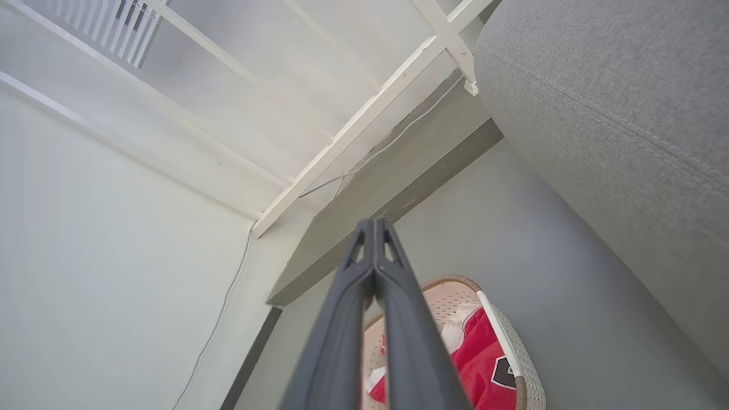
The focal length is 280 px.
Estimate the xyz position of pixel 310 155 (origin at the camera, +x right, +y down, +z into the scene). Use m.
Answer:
(-0.208, -0.182, 1.062)

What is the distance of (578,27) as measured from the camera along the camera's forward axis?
224 mm

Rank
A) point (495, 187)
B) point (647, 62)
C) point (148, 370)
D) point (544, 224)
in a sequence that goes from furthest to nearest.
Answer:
point (148, 370), point (495, 187), point (544, 224), point (647, 62)

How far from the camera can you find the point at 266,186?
1.005m

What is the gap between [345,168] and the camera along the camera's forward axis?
1072 mm

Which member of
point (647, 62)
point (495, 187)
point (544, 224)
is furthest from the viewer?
point (495, 187)

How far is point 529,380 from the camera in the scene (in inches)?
12.27

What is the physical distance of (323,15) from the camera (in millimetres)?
804

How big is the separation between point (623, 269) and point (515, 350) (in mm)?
205

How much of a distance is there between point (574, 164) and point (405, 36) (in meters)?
0.791

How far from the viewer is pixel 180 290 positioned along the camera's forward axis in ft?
2.854

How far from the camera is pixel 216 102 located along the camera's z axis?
0.916 metres

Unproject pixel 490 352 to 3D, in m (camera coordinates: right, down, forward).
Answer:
(0.166, 0.198, 0.364)

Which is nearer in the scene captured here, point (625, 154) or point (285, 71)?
point (625, 154)

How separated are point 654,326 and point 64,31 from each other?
1.183 m

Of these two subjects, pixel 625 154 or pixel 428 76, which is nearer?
pixel 625 154

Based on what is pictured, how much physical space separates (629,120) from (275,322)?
1132mm

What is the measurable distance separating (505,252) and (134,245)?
981 millimetres

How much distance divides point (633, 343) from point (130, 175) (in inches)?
44.82

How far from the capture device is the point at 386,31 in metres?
0.845

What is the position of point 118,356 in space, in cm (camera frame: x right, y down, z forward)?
(-72.4, 45.0, 77.8)

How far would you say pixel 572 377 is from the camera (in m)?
0.355
